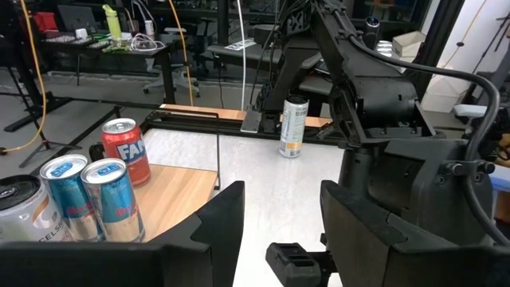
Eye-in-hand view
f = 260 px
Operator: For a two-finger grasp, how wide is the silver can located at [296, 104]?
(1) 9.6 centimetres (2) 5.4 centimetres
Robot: (2) 5.4 centimetres
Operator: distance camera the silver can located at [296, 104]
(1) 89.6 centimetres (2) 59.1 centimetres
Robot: (2) 59.1 centimetres
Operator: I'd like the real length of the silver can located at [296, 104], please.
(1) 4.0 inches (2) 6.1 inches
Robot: (2) 6.1 inches
